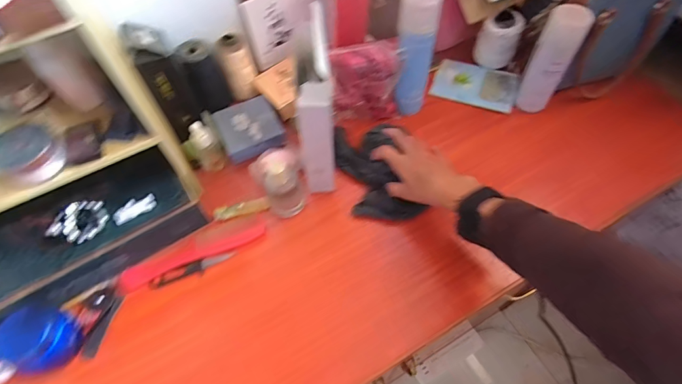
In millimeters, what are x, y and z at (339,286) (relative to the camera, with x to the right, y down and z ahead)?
(-2, 130, 522)

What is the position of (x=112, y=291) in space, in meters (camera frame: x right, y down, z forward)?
(-0.301, 0.131, 0.494)

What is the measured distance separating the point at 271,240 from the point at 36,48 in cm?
34.9

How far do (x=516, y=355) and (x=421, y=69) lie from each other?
1.010 m

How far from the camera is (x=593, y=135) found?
0.701m

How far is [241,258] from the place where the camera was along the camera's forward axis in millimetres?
528

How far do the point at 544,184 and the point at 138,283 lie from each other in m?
0.720

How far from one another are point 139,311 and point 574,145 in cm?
79.0

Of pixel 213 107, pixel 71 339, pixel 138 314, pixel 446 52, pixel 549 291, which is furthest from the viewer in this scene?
pixel 446 52

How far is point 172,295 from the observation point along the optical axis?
50.5 cm

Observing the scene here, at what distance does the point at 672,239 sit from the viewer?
1.136 m

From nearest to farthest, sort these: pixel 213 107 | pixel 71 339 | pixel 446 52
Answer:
pixel 71 339 → pixel 213 107 → pixel 446 52

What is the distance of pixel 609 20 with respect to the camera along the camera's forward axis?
535 mm

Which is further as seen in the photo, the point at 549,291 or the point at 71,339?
the point at 71,339

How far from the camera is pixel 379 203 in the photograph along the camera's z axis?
1.774ft

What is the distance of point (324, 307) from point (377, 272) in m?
0.088

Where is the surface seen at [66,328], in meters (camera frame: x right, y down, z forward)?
(-0.316, 0.157, 0.433)

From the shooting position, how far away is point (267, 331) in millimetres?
526

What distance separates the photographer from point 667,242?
1153mm

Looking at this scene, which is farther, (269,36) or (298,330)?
(269,36)

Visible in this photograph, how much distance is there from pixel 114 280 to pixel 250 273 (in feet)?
0.581

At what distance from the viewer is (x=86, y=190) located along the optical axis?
54.4 cm

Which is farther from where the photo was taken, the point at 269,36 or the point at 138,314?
the point at 269,36
